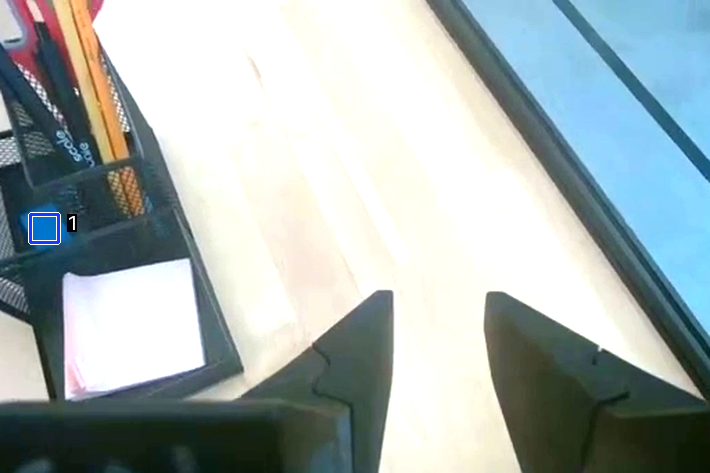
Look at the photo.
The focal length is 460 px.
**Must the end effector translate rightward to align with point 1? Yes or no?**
No

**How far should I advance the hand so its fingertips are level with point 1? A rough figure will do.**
Approx. 167 mm

